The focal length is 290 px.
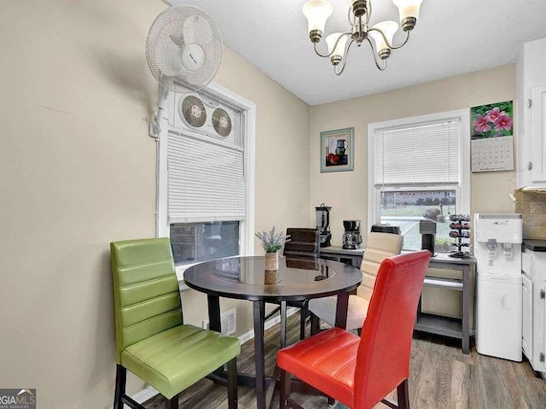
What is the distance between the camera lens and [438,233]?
9.88ft

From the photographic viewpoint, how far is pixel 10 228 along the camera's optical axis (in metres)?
1.33

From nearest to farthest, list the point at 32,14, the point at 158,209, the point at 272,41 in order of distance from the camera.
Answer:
the point at 32,14, the point at 158,209, the point at 272,41

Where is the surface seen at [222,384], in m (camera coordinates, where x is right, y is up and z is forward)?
(-0.34, -1.21, 1.95)

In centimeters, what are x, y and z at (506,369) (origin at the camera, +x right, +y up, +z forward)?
(178, -126, 216)

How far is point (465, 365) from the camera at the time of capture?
222 centimetres

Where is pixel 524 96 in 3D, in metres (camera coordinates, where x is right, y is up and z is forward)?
(2.09, 0.90, 2.35)

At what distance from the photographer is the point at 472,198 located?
2.81m

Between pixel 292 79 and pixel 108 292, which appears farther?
pixel 292 79

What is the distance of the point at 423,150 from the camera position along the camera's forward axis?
10.2 feet

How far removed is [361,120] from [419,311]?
223 cm

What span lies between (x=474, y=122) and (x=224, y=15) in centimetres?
252

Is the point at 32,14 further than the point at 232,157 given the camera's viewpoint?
No

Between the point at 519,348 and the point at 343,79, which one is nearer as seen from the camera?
the point at 519,348

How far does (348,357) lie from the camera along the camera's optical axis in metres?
1.33

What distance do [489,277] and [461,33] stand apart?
1986mm

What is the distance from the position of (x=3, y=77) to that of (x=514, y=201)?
146 inches

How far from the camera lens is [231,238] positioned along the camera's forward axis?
2.74 m

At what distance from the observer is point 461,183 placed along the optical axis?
9.38 ft

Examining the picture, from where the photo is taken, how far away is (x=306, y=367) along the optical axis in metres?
1.29

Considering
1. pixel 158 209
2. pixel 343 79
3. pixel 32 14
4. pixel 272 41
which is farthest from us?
pixel 343 79

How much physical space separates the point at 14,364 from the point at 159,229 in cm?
93

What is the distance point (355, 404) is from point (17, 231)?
5.37 ft
